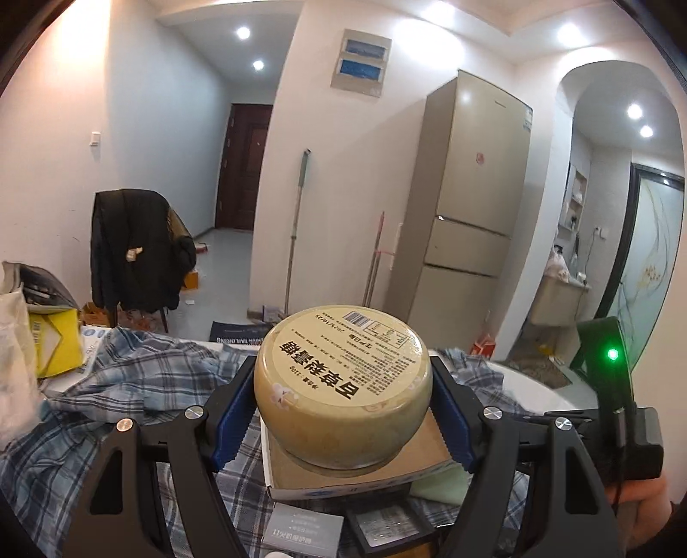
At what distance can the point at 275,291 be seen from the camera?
1780 millimetres

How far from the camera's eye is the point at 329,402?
0.075 meters

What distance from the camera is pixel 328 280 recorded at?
1772mm

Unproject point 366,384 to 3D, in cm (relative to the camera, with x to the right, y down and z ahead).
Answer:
(0.7, 3.1, 8.2)

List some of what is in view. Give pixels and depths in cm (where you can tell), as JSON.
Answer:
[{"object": "shallow cardboard box", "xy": [422, 446], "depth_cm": 26.0}, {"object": "grey card", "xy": [307, 532]}]

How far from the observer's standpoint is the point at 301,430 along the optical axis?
2.90 inches

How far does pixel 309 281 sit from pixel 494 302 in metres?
1.319

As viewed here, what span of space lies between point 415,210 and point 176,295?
1.494 meters

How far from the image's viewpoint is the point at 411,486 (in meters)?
0.224

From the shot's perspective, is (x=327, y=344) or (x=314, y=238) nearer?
(x=327, y=344)

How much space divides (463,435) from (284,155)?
1.675 m

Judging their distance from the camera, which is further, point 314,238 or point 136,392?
point 314,238

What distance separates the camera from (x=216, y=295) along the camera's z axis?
203.1 cm

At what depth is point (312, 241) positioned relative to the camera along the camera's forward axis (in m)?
1.661

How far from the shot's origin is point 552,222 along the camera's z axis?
1.313 m

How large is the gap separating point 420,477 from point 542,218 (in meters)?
1.749

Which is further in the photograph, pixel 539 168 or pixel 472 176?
pixel 539 168

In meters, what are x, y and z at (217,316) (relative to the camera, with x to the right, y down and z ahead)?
(-0.915, 0.191, 1.758)
